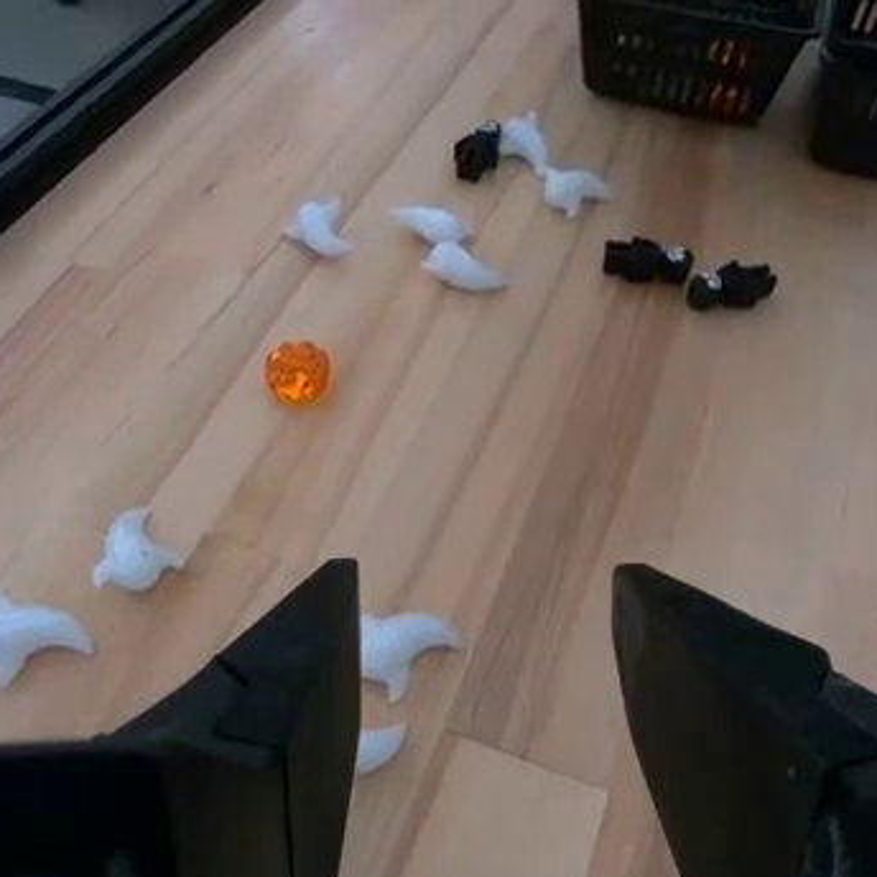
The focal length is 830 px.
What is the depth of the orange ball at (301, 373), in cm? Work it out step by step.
Actual size ≈ 2.2 cm
Edge pixels: (266, 373), (330, 373)
Size in the image = 330 − 266 = 64 px
Distance = focal length × actual size ÷ size in the image = 830 × 2.2 ÷ 64 = 28.5 cm
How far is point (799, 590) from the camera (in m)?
0.25
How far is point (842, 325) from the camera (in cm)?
32.0
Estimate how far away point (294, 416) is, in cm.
28.7
